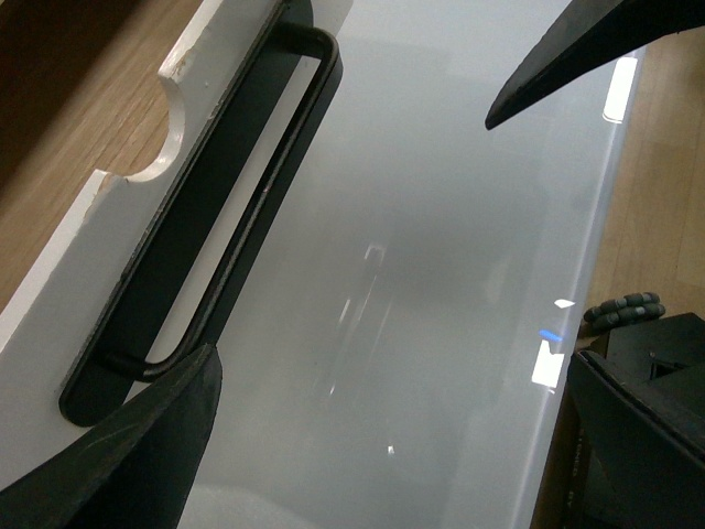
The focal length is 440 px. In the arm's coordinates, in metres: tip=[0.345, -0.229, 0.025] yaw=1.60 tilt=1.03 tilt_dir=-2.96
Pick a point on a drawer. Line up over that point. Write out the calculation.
Drawer: pixel (66, 281)
Where the gripper would land: (434, 452)
Error right in the picture: about -0.099 m
Error up in the picture: about 0.030 m
Picture right, in the arm's axes = (cos(yaw), sin(yaw)) = (cos(1.60), sin(1.60)) = (-0.029, 1.000)
Picture up, in the arm's axes = (-sin(yaw), cos(yaw)) = (-1.000, -0.029)
Move = error right * picture right + error up * picture up = -0.099 * (-0.029, 1.000) + 0.030 * (-1.000, -0.029) = (-0.027, -0.100) m
Goal = tip + move = (0.345, -0.229) + (-0.027, -0.100) = (0.318, -0.329) m
Length of the move = sqrt((-0.027)^2 + (-0.100)^2) = 0.104 m
Lined up before the move (within 0.02 m)? 0.104 >= 0.02, so no
